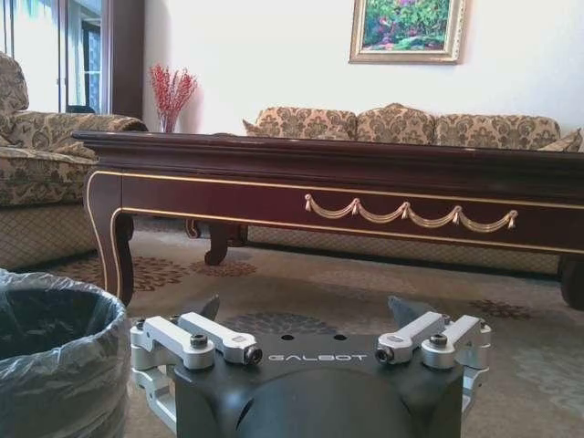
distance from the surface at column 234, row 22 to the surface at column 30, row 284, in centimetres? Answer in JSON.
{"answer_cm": 302.1}

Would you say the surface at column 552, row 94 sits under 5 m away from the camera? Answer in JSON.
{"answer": true}

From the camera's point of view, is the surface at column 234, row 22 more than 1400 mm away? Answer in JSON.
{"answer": true}

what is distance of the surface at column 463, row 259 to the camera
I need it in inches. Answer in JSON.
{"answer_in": 73.0}

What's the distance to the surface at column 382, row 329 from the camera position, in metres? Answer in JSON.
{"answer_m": 1.050}

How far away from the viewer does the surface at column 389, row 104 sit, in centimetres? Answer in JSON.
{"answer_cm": 262.6}

